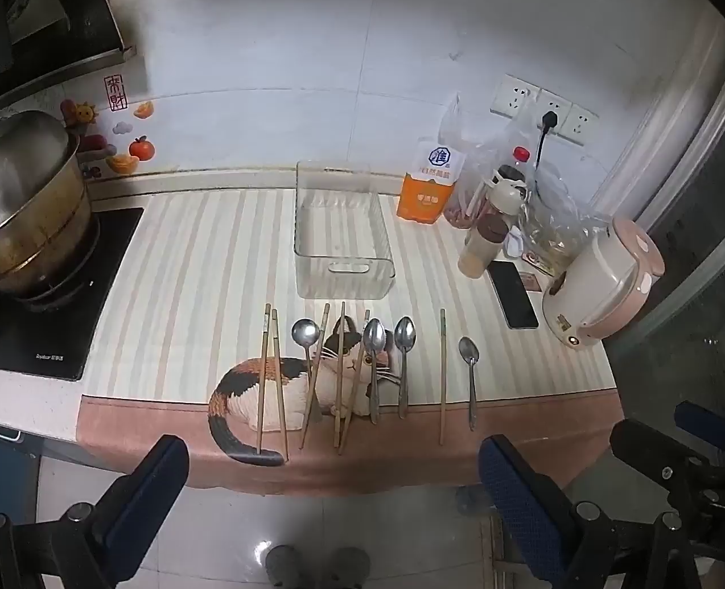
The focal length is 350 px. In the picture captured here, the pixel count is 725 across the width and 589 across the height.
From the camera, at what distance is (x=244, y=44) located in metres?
0.45

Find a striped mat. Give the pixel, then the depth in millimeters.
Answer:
[194, 267], 553 millimeters

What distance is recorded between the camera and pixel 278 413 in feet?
1.43

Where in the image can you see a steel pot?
[17, 216]

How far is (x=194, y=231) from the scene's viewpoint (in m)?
0.60

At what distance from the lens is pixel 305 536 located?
36.54 inches

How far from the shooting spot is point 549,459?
20.57 inches

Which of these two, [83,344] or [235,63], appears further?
[235,63]

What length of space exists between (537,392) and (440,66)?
0.59 m

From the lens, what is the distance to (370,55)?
0.50 meters

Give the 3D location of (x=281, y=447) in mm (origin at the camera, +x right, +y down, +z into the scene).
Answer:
(-103, 197, 407)

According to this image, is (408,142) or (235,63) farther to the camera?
(408,142)

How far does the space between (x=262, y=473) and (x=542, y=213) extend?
2.407ft

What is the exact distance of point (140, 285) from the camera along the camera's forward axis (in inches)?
20.16

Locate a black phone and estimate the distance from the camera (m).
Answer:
(513, 296), 0.633 m

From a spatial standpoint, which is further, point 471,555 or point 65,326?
point 471,555

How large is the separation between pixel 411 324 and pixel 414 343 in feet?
0.10

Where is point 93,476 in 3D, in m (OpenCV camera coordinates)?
(-0.999, 0.654, 0.870)

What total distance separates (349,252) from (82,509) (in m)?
0.59

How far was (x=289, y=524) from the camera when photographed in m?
0.94

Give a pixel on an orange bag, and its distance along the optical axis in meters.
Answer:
(430, 188), 0.653 meters

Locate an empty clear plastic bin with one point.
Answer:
[347,284]
